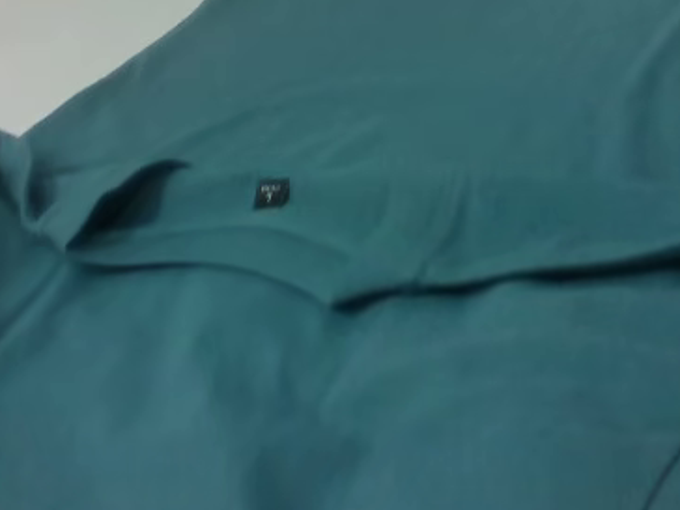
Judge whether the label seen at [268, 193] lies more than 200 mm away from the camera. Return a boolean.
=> true
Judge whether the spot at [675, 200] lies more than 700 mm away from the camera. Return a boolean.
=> false
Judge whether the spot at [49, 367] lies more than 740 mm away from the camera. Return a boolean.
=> false
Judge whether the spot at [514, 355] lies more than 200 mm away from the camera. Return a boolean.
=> true
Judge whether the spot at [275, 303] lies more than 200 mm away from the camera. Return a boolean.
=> true
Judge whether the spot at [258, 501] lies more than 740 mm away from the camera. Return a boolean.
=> false
